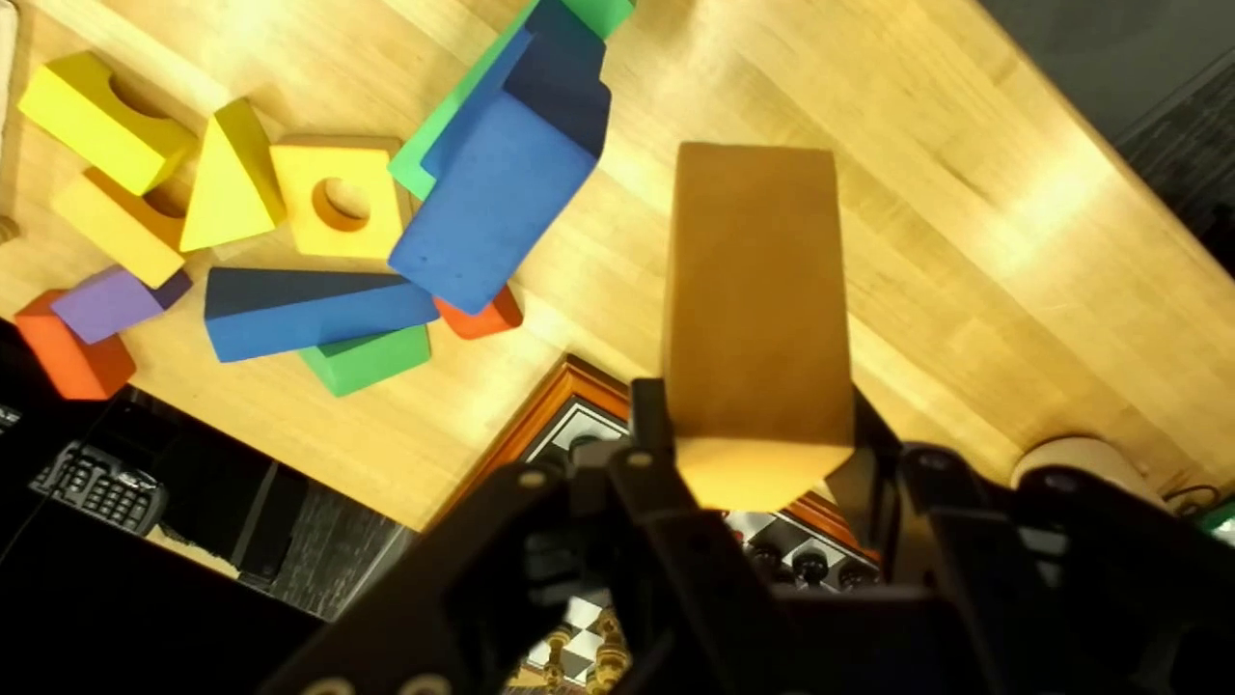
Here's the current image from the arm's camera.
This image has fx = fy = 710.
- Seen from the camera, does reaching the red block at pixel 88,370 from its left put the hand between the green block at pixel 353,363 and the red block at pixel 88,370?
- No
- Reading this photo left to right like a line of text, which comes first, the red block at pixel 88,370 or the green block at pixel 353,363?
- The red block
